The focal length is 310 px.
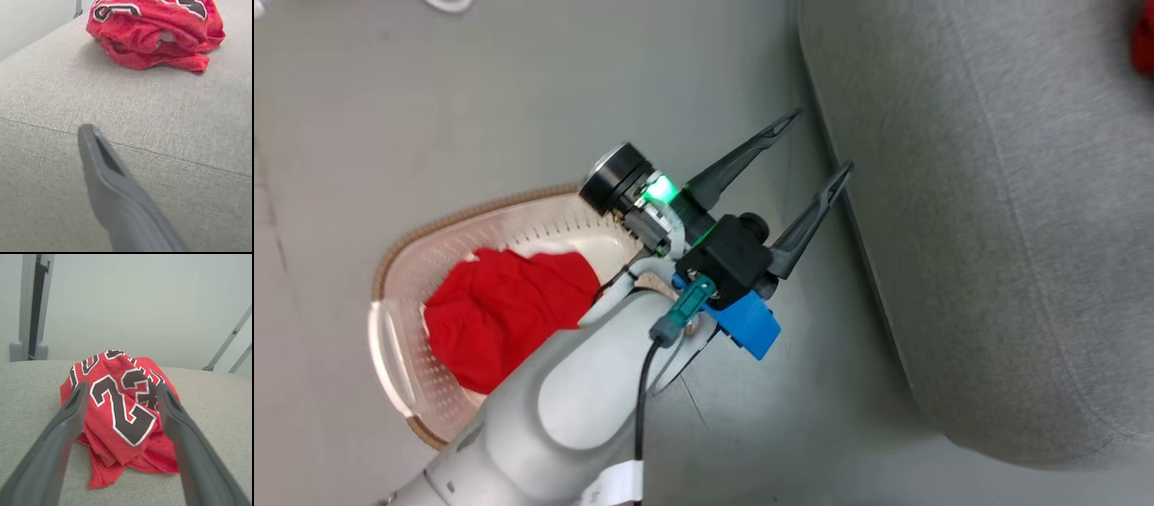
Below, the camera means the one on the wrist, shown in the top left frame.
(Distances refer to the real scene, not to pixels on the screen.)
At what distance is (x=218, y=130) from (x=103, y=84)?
0.408ft

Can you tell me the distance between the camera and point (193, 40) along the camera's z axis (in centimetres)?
37.7

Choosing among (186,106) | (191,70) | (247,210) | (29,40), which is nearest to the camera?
(247,210)

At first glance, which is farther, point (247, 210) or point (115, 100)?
point (115, 100)

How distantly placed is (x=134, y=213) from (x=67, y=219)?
0.269m

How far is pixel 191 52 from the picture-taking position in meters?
0.387

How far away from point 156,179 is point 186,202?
0.029m

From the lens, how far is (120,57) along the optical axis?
368mm

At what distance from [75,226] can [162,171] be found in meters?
0.106

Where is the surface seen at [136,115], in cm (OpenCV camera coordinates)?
(1.0, -1.0, 32.3)

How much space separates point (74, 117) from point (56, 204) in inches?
3.67

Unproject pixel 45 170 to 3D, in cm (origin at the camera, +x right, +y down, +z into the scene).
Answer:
(-8.0, 4.6, 31.2)

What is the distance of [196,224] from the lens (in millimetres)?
290

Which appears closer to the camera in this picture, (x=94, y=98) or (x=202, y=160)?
(x=202, y=160)

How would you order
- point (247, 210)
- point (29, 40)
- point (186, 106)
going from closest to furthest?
point (247, 210) < point (186, 106) < point (29, 40)

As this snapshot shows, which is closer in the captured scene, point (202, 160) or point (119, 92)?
point (202, 160)

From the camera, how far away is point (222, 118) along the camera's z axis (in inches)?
12.69

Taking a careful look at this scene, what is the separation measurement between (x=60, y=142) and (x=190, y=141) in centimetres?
11.8

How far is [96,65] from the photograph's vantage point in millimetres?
397

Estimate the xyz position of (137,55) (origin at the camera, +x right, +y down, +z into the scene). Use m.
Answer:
(0.013, -0.082, 0.373)

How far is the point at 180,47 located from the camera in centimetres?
38.1

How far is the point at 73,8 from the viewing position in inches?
57.00

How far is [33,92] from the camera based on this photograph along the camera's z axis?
35.1 cm
